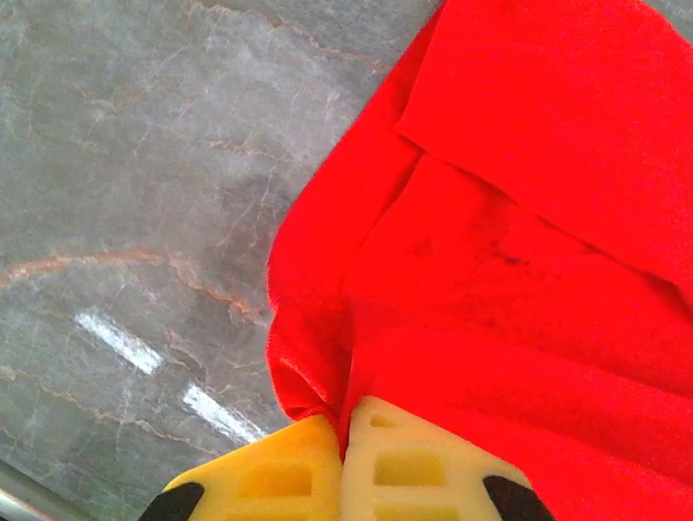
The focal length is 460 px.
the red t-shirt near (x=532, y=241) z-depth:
0.22 metres
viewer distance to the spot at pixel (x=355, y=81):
0.22 metres
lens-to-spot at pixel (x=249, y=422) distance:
0.23 metres
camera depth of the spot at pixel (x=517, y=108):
0.21 metres
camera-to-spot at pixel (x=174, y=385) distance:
0.22 metres
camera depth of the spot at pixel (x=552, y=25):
0.21 metres
